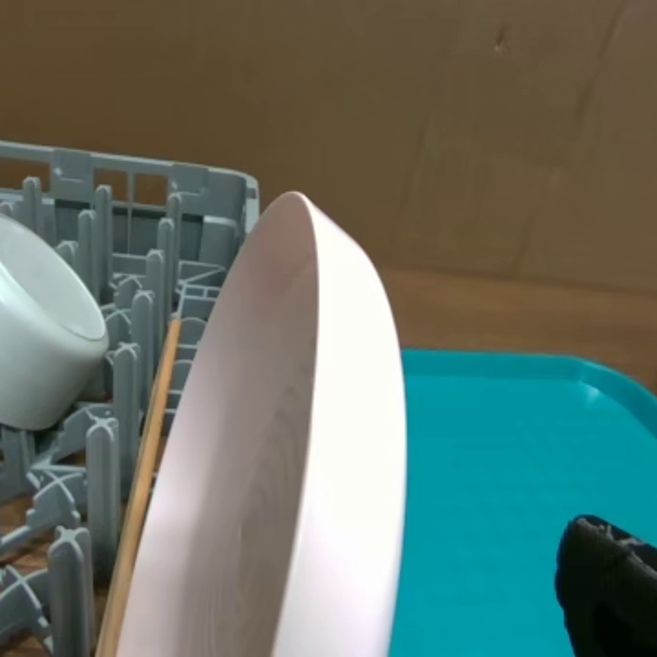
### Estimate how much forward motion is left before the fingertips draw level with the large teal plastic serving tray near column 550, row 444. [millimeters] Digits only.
253

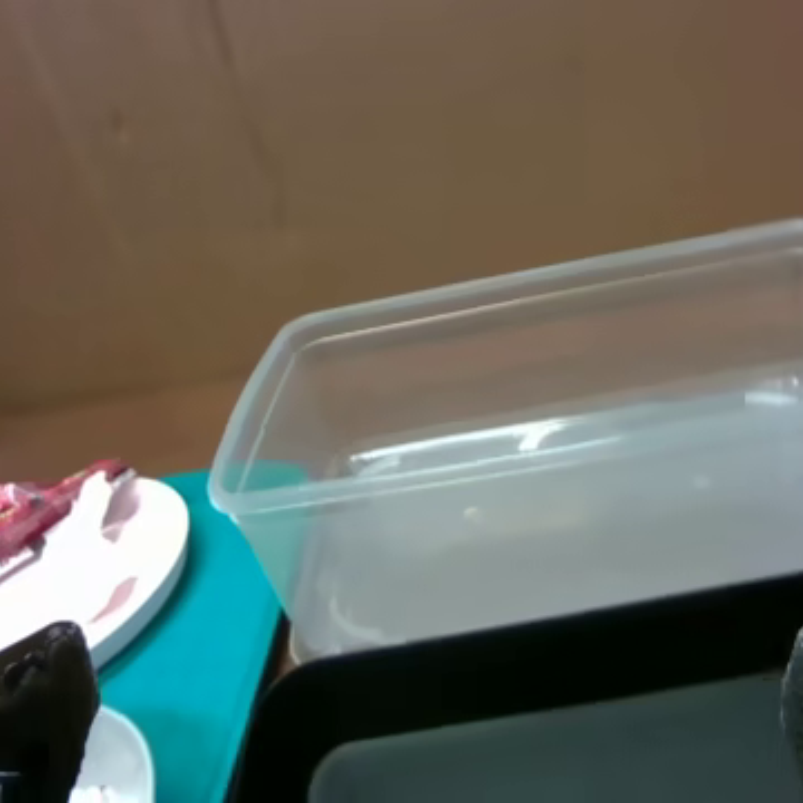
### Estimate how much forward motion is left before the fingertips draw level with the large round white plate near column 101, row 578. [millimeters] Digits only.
263

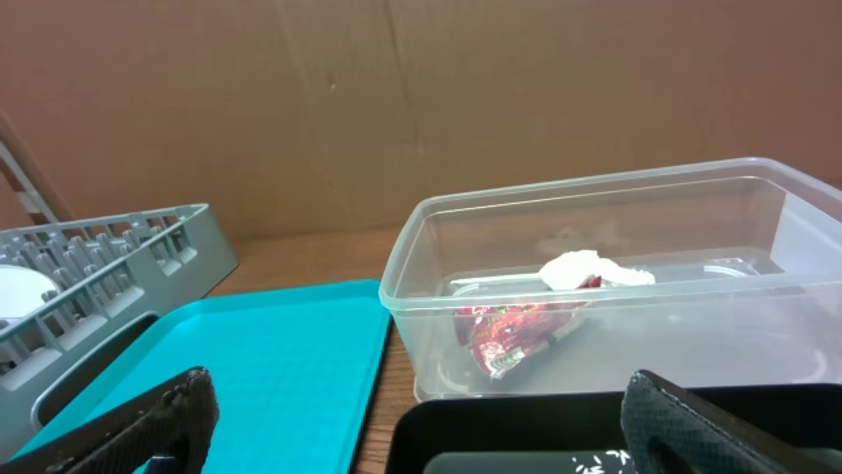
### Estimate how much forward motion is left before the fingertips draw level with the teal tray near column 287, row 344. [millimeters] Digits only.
283

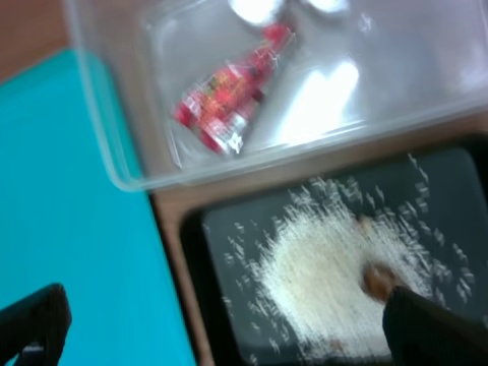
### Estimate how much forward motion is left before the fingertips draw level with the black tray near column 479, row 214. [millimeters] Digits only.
164

